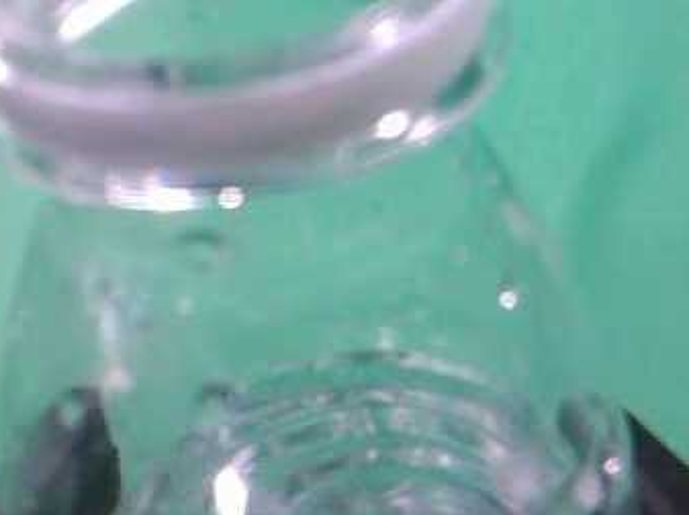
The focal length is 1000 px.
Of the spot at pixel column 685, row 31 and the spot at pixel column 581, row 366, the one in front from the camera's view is the spot at pixel column 581, row 366.
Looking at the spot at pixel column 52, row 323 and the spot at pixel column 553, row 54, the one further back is the spot at pixel column 553, row 54.
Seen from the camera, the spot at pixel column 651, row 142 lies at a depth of 32.0 centimetres.
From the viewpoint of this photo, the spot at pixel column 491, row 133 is 33.5 centimetres away.
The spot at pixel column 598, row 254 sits 28.4 centimetres from the camera.
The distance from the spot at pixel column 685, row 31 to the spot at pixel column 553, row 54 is 5.0 centimetres.
